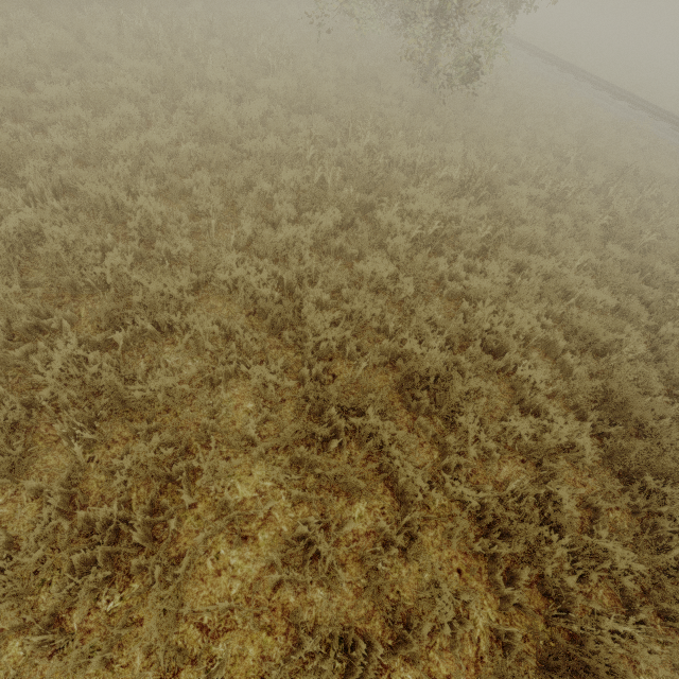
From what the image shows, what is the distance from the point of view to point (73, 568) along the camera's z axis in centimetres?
278

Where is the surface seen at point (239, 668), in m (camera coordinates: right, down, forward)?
(-0.79, 2.60, 2.68)

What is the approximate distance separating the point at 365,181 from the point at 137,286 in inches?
202

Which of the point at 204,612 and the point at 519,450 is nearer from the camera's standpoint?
the point at 204,612

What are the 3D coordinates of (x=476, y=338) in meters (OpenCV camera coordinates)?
(2.18, -0.01, 5.40)

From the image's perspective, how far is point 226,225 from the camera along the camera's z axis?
5727 mm

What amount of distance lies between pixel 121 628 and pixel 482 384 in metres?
4.30

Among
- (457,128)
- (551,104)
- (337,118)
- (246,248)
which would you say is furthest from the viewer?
(551,104)

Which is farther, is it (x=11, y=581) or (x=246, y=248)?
(x=246, y=248)

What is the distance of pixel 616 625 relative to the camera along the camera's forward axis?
3.17 meters

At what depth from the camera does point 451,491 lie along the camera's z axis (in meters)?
3.61

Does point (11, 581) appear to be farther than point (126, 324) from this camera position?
No

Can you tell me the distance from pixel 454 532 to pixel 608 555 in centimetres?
161

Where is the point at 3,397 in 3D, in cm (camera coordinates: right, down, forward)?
(-324, 56, 327)

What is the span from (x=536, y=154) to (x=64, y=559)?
41.3 ft

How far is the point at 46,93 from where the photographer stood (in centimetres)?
614

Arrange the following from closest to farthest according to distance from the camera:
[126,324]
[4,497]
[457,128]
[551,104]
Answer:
[4,497] < [126,324] < [457,128] < [551,104]

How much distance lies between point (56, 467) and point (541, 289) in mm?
7498

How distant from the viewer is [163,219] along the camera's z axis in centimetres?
548

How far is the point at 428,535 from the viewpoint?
11.7ft

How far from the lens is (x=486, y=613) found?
10.7 feet

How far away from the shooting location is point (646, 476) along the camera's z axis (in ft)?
13.4
